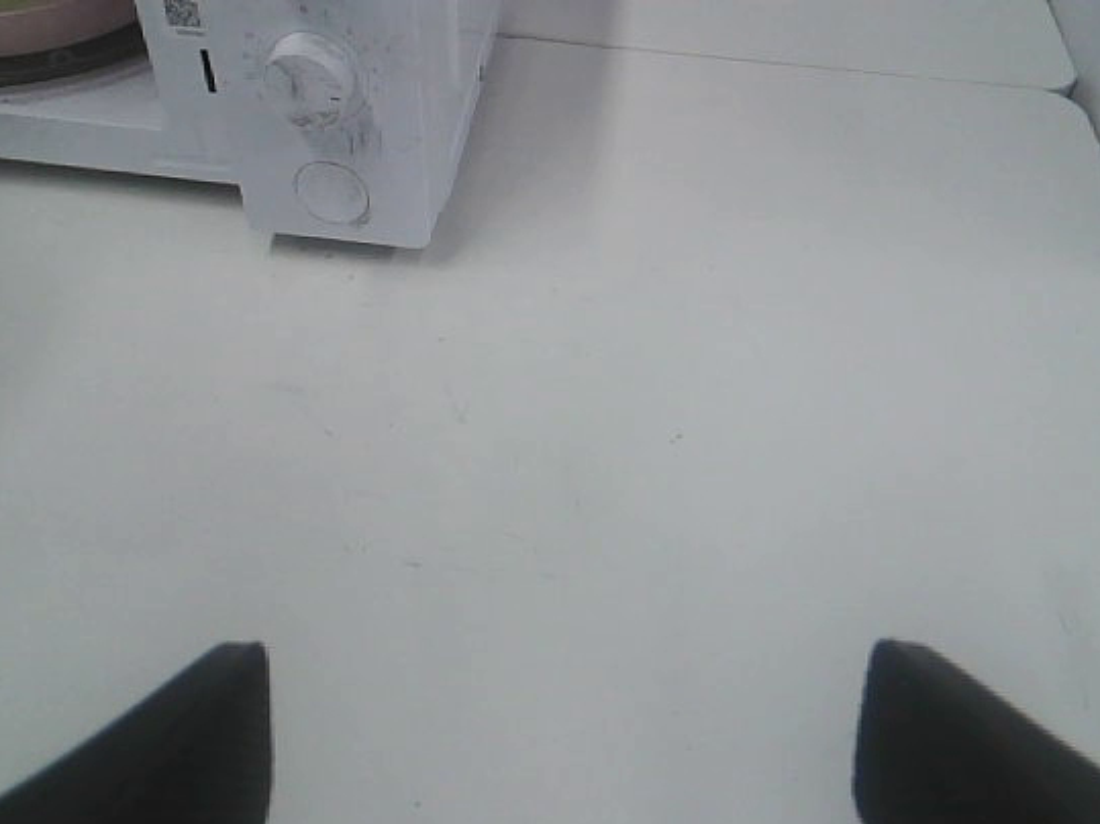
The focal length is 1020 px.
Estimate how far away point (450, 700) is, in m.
0.379
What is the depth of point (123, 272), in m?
0.518
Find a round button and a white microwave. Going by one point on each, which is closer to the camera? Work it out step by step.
Round button: pixel (331, 192), depth ≈ 49.5 cm
White microwave: pixel (331, 107), depth ≈ 44.0 cm
Comparison: 44.0 < 49.5
Answer: white microwave
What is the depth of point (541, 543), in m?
0.425
